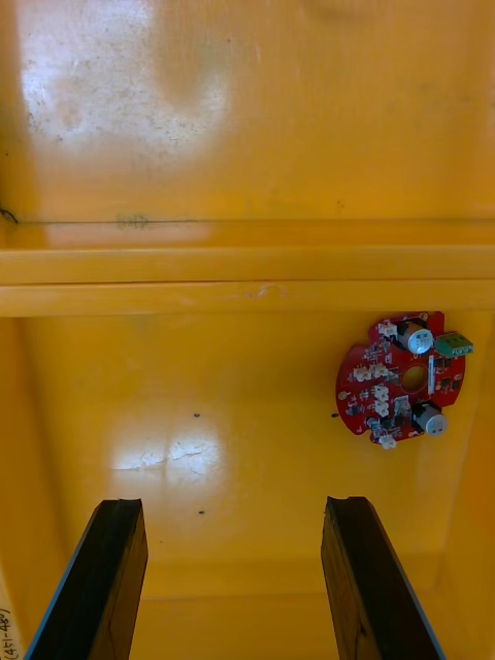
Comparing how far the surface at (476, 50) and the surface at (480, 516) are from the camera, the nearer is the surface at (476, 50).
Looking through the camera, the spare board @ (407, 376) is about 26 cm away.
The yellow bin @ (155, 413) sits 28 cm from the camera.
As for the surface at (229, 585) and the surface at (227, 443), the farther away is the surface at (229, 585).
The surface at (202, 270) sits 18 cm from the camera.
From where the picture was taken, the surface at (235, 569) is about 33 cm away.
